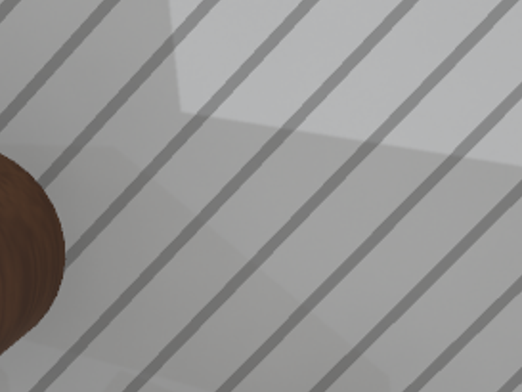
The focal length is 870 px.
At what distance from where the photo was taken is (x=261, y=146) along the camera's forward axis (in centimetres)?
15.5

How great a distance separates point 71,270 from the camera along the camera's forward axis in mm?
164

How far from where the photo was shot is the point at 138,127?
15.8 centimetres

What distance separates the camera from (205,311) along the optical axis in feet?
0.532

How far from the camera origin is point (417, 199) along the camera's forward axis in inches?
6.04

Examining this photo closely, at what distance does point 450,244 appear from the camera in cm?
15.4

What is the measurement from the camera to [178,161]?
0.158m

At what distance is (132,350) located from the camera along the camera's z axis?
6.51 inches
